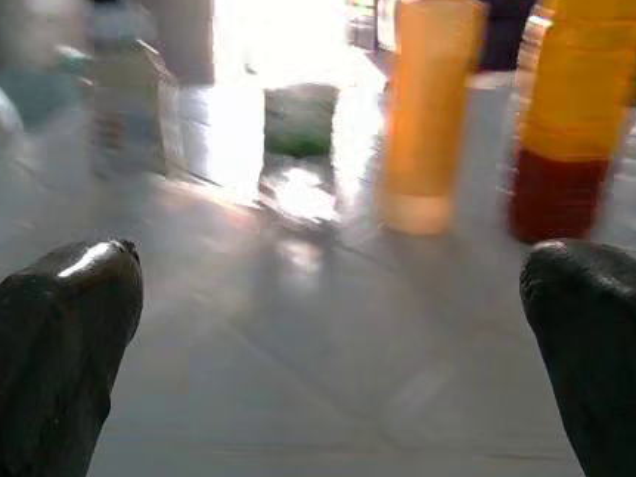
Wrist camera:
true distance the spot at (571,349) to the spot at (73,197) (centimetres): 41.8
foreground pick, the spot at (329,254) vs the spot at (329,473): spot at (329,473)
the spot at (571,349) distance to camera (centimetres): 8.7
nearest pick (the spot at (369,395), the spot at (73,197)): spot at (369,395)
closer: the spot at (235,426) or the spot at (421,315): spot at (235,426)
